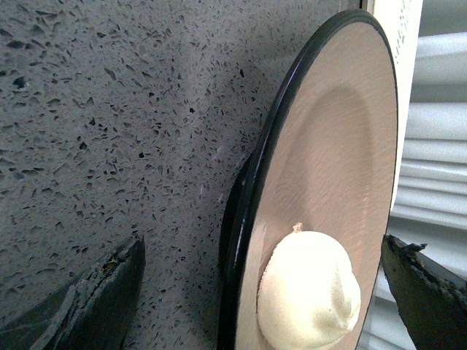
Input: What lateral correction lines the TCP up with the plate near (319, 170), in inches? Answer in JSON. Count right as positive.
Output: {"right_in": 1.7}
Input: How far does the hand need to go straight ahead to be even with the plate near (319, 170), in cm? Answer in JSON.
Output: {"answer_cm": 8.1}
